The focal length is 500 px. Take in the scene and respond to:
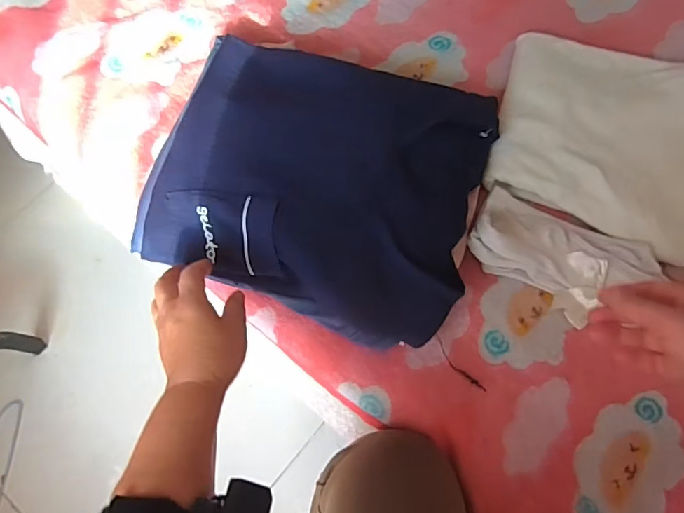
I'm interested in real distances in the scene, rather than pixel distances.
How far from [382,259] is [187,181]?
230mm

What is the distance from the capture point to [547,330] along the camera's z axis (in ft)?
1.804

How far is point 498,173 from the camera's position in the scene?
0.599m

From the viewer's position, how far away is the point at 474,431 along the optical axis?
0.503m

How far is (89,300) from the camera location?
974 millimetres

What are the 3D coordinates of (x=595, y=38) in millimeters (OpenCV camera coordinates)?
(347, -299, 683)

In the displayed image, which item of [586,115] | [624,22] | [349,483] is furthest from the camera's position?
[624,22]

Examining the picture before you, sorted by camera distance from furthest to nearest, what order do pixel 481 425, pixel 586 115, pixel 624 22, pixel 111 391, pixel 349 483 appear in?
pixel 111 391 > pixel 624 22 > pixel 586 115 > pixel 481 425 > pixel 349 483

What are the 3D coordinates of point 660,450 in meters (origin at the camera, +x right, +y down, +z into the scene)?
(0.329, 0.201, 0.508)

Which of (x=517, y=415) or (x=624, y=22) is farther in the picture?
(x=624, y=22)

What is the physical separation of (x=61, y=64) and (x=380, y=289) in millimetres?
509

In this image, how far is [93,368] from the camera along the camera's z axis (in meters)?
0.978

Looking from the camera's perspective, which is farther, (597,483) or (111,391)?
(111,391)

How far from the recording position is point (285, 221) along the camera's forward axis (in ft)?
1.631

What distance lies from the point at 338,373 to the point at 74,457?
0.708 meters

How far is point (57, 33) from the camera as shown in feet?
2.163

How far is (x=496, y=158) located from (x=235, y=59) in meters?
0.334

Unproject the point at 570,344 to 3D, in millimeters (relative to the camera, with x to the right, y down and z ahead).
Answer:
(252, 97, 543)

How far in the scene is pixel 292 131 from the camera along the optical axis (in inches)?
21.06

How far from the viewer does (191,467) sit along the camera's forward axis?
364mm

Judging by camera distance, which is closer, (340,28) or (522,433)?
(522,433)

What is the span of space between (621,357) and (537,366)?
0.395ft

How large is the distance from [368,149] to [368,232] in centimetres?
9.6
